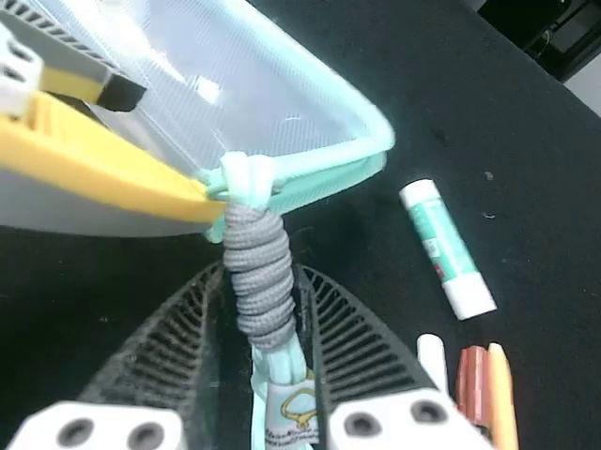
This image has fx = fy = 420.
1. Would you say the point at 354,422 sits under 0.03 m away from the camera? Format: JSON
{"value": false}
2. How far from the camera would you say the point at 465,63 is? Answer in m. Format: JSON
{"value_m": 0.337}
3. Tell me the distance between the camera and the point at 331,134. Answer in m. Format: JSON
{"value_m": 0.203}
4. Quick one: the point at 467,302 nearer the lens than the point at 327,339? Format: JSON
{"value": false}
5. Say the depth of the point at 280,266. Answer in m. Format: JSON
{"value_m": 0.100}
6. Are the camera and the point at 271,151 more than 0.12 m apart? Format: JSON
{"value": true}
